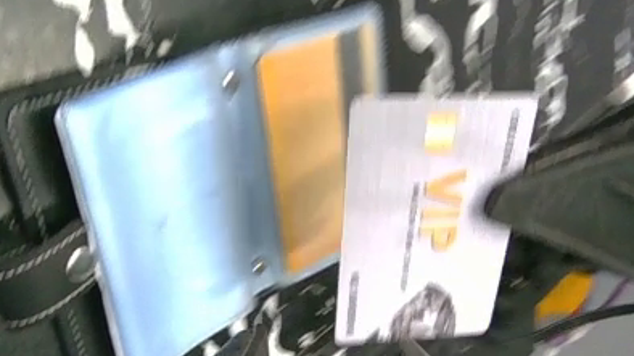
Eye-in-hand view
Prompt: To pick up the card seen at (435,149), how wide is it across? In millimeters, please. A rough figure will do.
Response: About 46 mm.

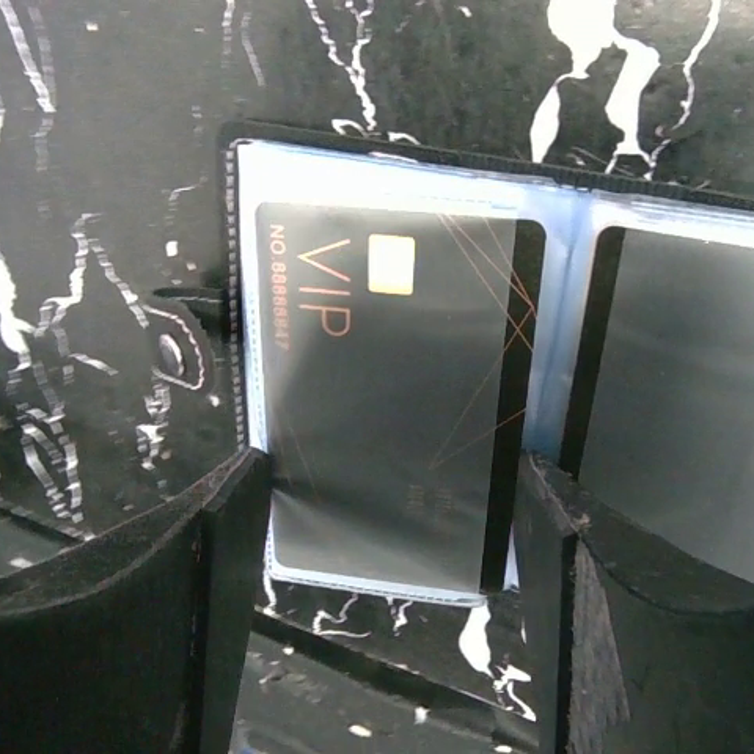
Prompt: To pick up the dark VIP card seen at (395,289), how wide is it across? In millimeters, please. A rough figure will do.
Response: About 52 mm.

